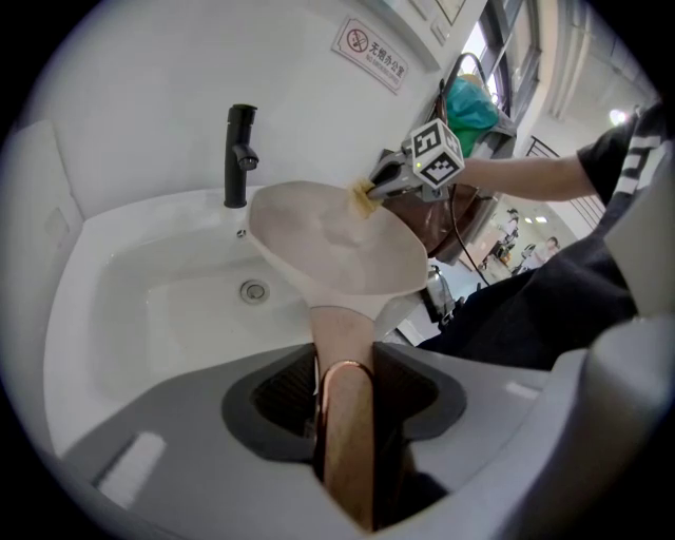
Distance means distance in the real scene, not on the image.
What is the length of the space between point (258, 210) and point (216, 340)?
0.23 meters

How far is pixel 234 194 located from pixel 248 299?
209mm

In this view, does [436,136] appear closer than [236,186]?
Yes

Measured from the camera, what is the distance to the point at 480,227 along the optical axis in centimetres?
80.7

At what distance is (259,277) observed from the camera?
0.34m

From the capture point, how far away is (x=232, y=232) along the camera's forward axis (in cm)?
27.1

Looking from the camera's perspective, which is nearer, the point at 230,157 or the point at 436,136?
the point at 436,136

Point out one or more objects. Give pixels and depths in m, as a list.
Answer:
- scrubber (364, 197): 0.323 m

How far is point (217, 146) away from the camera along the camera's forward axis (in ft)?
0.76

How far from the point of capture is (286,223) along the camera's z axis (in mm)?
297

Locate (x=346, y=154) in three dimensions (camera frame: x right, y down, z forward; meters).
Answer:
(0.019, -0.353, 0.429)

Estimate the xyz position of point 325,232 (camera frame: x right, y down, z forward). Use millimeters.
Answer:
(-32, -80, 343)

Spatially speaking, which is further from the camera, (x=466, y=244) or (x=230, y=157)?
(x=466, y=244)

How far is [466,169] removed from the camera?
0.700 feet

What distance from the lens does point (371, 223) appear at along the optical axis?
1.134 ft

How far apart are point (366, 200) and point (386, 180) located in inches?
2.39

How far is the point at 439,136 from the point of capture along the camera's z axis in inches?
6.75

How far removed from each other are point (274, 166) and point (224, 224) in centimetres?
20.3
